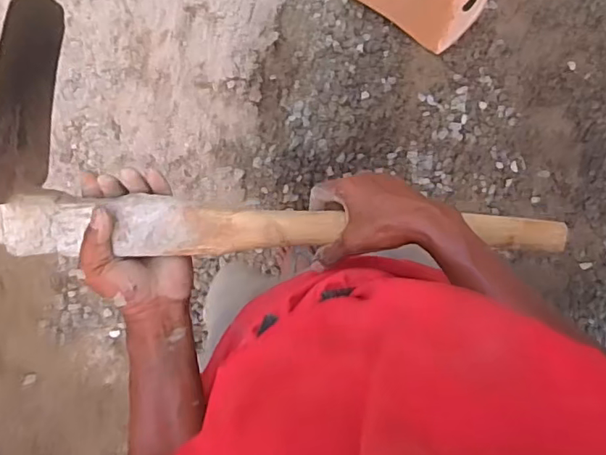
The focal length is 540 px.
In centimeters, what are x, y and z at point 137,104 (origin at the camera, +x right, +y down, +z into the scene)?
(-39.2, -29.8, 131.1)

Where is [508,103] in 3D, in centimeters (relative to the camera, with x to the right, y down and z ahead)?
(59.5, -35.9, 147.6)

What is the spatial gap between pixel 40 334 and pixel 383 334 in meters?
1.318

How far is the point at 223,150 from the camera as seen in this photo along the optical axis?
135.5 centimetres

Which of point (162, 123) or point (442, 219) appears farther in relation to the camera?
point (162, 123)

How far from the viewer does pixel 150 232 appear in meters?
0.527

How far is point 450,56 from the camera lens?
150.9cm

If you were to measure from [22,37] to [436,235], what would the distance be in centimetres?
39.2

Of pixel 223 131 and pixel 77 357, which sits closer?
pixel 223 131

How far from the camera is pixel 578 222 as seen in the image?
1.500 m

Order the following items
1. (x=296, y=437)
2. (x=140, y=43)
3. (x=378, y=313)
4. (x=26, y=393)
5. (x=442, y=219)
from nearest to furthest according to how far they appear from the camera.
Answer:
(x=296, y=437) < (x=378, y=313) < (x=442, y=219) < (x=140, y=43) < (x=26, y=393)

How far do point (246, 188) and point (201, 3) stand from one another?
18.33 inches

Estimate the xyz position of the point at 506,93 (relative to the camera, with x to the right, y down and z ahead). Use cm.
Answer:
(58.8, -38.6, 147.2)

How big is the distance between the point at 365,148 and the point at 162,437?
3.655 ft

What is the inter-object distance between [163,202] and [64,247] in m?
0.096

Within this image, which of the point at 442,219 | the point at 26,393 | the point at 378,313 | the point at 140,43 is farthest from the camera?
the point at 26,393

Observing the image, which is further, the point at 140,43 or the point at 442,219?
the point at 140,43

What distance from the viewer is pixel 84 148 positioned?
1357 mm

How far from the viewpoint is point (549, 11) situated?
1.500m

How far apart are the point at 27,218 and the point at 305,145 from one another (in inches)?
39.24

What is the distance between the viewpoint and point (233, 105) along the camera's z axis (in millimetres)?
1322

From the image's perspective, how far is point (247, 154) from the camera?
1382 mm

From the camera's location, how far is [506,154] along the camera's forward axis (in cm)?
146.9
